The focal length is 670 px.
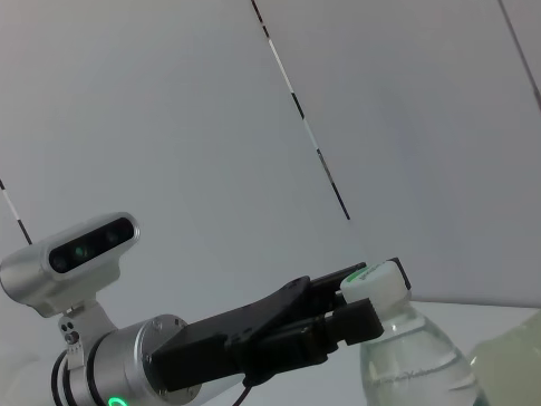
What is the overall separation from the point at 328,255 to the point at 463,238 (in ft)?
0.789

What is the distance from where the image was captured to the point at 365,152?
864mm

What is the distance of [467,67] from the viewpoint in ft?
2.151

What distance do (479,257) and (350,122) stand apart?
23.5cm

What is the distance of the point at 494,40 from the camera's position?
614 mm

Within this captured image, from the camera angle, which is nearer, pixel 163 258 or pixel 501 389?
pixel 501 389

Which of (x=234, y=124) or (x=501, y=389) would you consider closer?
(x=501, y=389)

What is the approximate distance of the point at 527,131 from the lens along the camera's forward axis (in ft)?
2.048

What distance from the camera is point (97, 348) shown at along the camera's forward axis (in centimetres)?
42.7

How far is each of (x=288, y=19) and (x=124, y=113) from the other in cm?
24.6

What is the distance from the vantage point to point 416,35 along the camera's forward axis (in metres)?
0.698

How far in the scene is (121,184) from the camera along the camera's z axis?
86.6 centimetres

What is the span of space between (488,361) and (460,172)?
27.9 cm

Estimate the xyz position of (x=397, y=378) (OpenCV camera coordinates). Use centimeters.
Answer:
(6.6, 9.2, 35.2)

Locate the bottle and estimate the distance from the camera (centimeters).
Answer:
[430, 398], 34.4 centimeters

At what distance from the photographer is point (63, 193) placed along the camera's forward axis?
84.0cm

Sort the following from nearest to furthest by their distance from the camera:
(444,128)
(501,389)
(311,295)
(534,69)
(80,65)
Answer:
(311,295) → (501,389) → (534,69) → (444,128) → (80,65)

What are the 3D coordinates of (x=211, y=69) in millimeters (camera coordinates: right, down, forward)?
(-80, -180, 915)
